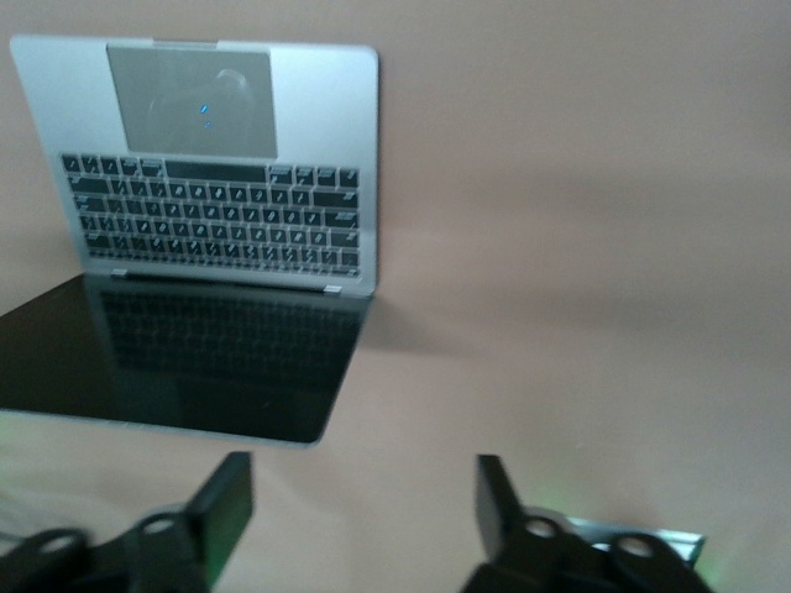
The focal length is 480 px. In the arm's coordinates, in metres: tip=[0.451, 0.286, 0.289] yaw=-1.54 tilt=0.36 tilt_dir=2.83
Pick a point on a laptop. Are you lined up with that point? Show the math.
Laptop: pixel (223, 185)
Going straight down, the gripper lands at: (424, 219)
Gap right in the picture ≈ -0.179 m
Gap up in the picture ≈ 0.030 m
Picture right, in the arm's axes = (cos(yaw), sin(yaw)) = (cos(-1.54), sin(-1.54)) = (0.031, -1.000)
Picture up, in the arm's axes = (-sin(yaw), cos(yaw)) = (1.000, 0.031)
Move = gap right × picture right + gap up × picture up = -0.179 × (0.031, -1.000) + 0.030 × (1.000, 0.031) = (0.024, 0.180) m
Target = tip + move = (0.451, 0.286) + (0.024, 0.180) = (0.475, 0.466) m
Distance to move = √(0.024² + 0.180²) = 0.182 m
Lined up (within 0.02 m)? 0.182 ≥ 0.02, so no
